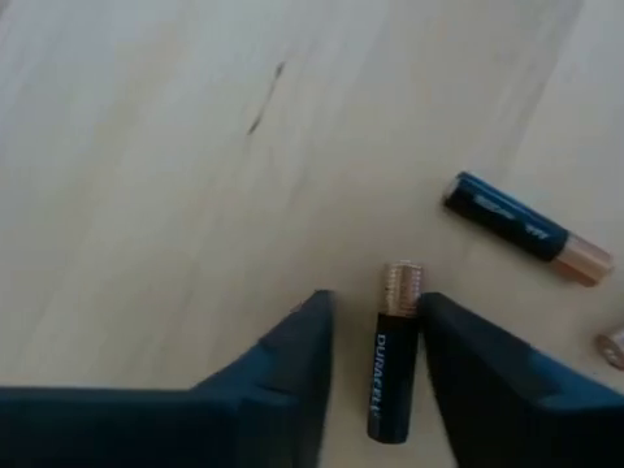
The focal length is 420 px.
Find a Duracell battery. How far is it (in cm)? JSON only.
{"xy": [492, 208], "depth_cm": 9.4}
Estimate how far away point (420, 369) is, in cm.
9.9
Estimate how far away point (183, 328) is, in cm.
9.7
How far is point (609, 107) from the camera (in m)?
0.100
